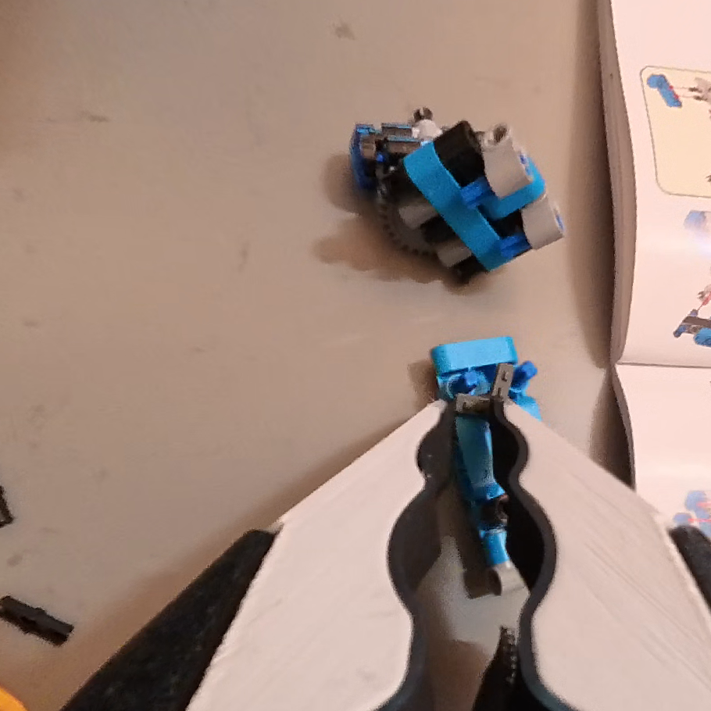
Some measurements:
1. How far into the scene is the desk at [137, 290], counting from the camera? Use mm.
It's roughly 180 mm from the lens.
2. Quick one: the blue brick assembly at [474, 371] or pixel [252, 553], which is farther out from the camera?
The blue brick assembly at [474, 371] is more distant.
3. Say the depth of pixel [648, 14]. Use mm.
I'd estimate 188 mm.
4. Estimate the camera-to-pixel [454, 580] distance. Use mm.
It's 152 mm away.
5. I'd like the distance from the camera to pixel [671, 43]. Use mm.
It's 183 mm away.
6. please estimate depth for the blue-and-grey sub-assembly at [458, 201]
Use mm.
154 mm, roughly.
